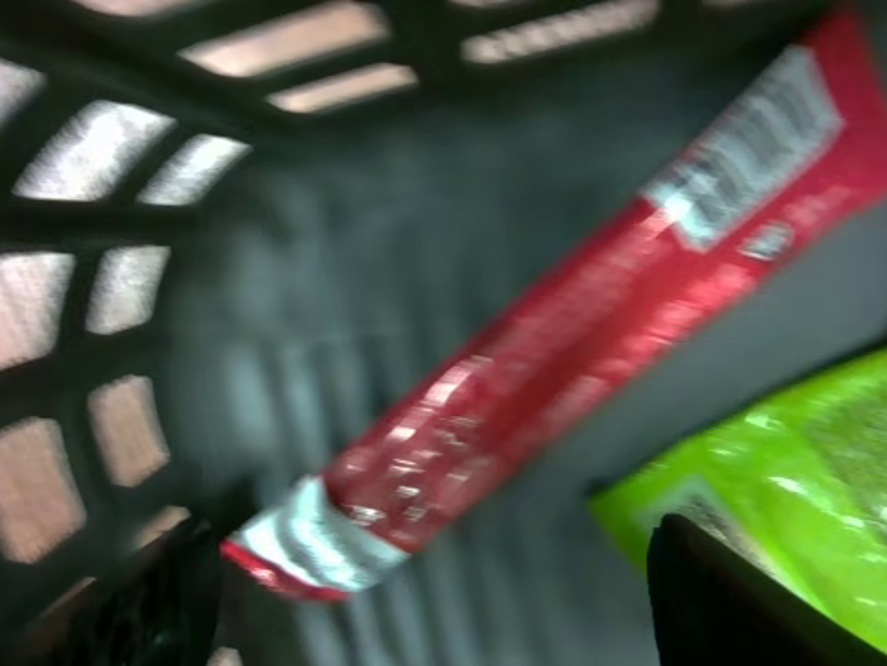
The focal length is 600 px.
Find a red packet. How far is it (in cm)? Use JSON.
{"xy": [802, 154], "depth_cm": 10.1}
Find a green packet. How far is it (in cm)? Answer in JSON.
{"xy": [856, 481], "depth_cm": 11.2}
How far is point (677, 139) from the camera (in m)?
0.11
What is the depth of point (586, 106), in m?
0.11
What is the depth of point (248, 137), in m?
0.10
